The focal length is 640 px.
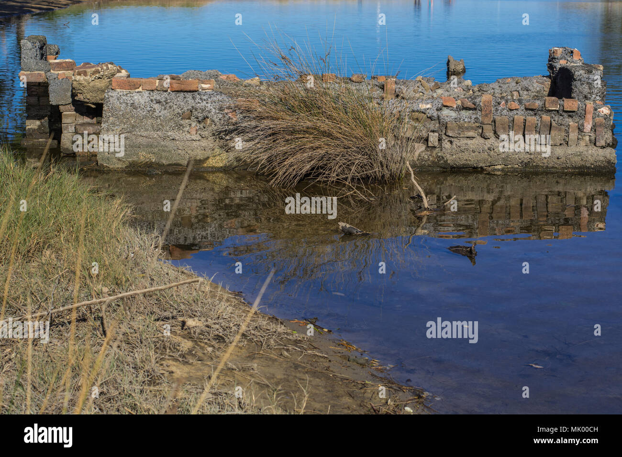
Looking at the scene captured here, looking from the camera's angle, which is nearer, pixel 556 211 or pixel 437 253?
pixel 437 253

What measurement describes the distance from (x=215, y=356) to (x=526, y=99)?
534cm

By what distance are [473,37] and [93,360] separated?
77.1 ft

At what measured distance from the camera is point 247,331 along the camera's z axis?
357 centimetres

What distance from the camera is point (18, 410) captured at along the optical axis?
104 inches

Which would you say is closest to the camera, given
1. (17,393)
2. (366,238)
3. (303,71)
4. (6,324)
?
(17,393)

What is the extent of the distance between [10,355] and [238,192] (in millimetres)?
3741

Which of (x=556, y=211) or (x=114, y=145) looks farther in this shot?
(x=114, y=145)

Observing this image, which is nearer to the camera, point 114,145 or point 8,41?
point 114,145

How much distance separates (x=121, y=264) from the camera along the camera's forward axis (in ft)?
13.0

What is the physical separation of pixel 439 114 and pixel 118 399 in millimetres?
5367

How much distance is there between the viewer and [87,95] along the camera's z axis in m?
7.38

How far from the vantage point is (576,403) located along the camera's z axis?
3.06 meters

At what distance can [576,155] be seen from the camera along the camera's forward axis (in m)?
7.07

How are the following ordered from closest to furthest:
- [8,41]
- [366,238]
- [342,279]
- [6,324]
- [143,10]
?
[6,324] < [342,279] < [366,238] < [8,41] < [143,10]

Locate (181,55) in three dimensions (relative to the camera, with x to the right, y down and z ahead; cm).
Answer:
(-360, -479, 1761)

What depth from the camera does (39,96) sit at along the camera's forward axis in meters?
8.22

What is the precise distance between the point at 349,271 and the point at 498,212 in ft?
6.79

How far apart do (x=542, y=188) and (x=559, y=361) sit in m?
3.62

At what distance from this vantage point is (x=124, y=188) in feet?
21.7

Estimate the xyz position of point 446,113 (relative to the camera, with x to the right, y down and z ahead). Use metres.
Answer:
(1.53, -1.30, 7.17)

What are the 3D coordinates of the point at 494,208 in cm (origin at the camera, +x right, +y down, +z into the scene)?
(177, -20, 613)

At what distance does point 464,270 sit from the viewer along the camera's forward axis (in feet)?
15.3
